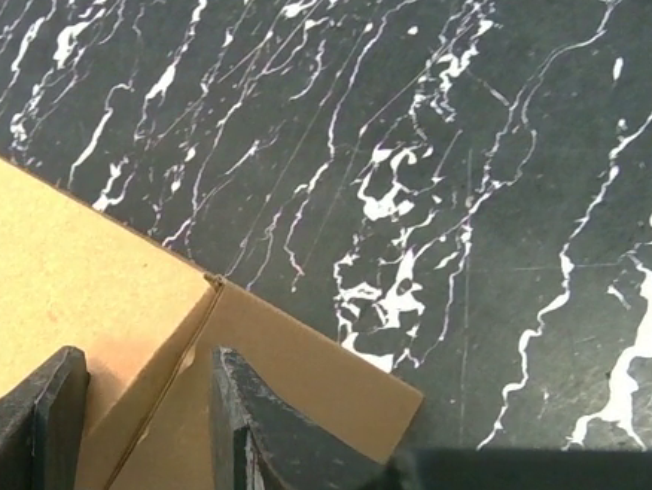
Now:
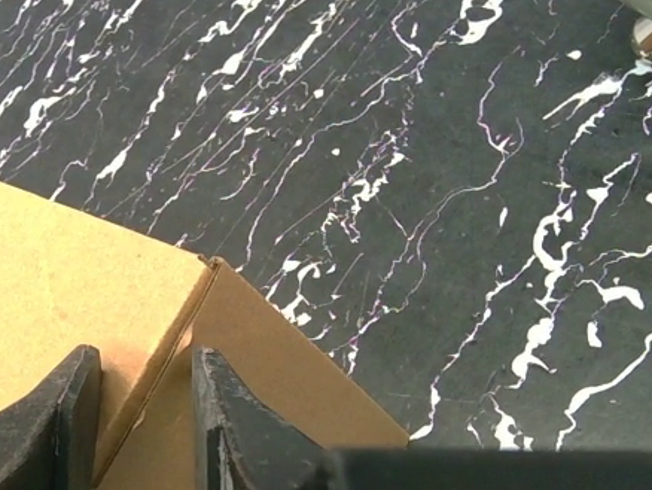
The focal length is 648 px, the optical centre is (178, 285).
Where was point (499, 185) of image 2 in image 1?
[608, 36]
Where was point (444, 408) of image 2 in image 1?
[579, 275]
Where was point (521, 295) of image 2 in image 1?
[651, 147]
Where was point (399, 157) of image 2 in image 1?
[487, 24]
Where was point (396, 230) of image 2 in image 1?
[496, 101]
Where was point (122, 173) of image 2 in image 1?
[174, 89]
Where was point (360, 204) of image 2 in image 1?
[450, 81]
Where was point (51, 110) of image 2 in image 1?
[81, 37]
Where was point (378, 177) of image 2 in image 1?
[466, 50]
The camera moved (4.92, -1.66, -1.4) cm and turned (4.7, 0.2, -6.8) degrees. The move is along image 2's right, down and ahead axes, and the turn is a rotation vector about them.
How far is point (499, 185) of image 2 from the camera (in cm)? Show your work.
In image 1: (608, 36)
Lens distortion: small
Without the rotation = (608, 36) rotated by (-4.7, -0.2, 6.8) degrees = (617, 146)
Shift in x = 617 - 499 = 118 px
Pixels from centre = 617 - 178 = 439 px
Depth = (focal length * move right - pixels from centre * move ahead) / shift = (648 * 4.92 - 439 * (-1.4)) / 118 = (3188.16 - (-614.6)) / 118 = 3802.76 / 118 = 32.2 cm
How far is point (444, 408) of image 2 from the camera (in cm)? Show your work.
In image 1: (579, 275)
Lens distortion: small
Without the rotation = (579, 275) rotated by (-4.7, -0.2, 6.8) degrees = (573, 376)
Shift in x = 573 - 444 = 129 px
Pixels from centre = 573 - 178 = 395 px
Depth = (focal length * move right - pixels from centre * move ahead) / shift = (648 * 4.92 - 395 * (-1.4)) / 129 = (3188.16 - (-553)) / 129 = 3741.16 / 129 = 29.0 cm
